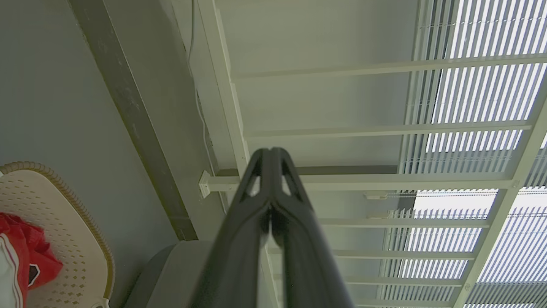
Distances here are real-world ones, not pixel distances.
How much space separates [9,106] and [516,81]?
1.185 meters

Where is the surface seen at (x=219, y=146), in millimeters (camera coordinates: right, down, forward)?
(-203, -29, 1108)

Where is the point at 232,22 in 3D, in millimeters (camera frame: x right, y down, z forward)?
(-126, -406, 896)

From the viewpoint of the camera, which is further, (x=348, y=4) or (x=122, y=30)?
(x=348, y=4)

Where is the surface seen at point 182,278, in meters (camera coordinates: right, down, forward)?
(-0.205, 0.279, 0.667)

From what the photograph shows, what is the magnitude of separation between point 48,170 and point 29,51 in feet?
0.828

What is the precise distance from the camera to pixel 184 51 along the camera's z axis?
90.1cm

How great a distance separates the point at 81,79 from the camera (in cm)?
57.1

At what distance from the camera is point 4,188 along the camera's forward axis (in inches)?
14.05

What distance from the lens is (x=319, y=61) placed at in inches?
37.89

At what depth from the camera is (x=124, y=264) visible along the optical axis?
2.285ft

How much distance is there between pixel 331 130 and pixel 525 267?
1210 mm

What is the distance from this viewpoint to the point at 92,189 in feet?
1.968

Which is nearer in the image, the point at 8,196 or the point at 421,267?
the point at 8,196

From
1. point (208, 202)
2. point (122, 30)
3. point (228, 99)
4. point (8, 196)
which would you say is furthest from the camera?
point (208, 202)

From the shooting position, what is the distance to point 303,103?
1.059 meters

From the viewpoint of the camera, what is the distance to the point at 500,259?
1309 mm

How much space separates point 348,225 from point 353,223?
0.070ft

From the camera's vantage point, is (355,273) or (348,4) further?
(355,273)

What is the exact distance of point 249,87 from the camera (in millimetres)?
1021

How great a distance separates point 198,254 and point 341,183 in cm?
48.7

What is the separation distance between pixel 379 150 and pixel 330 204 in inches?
11.26

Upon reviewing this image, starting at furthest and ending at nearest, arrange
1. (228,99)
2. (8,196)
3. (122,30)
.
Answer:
(228,99) > (122,30) > (8,196)
